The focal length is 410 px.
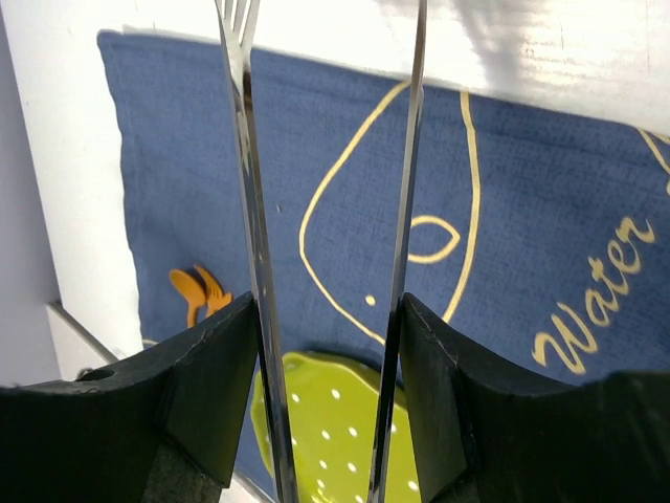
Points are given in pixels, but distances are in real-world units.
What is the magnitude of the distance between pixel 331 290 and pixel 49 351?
699 millimetres

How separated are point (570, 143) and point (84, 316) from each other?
66.5 centimetres

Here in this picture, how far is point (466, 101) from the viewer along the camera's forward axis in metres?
0.193

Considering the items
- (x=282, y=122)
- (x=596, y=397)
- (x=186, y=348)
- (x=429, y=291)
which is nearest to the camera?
(x=596, y=397)

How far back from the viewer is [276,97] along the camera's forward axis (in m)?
0.259

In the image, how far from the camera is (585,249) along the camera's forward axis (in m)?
0.183

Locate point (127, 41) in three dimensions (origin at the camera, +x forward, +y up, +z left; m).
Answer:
(0.315, 0.161, 0.167)

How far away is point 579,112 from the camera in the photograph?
0.171 meters

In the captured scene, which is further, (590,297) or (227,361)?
(590,297)

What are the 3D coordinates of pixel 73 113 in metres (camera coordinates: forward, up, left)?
(0.432, 0.144, 0.286)

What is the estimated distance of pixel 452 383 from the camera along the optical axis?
2.82 inches

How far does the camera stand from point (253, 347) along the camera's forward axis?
13.3 cm

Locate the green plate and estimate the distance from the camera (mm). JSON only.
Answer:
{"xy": [335, 430], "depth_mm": 320}

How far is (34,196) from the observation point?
1.960 feet

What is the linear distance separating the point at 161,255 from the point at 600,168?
0.365 metres

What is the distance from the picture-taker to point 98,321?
22.62 inches

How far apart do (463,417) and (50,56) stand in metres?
0.535

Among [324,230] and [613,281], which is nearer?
[613,281]
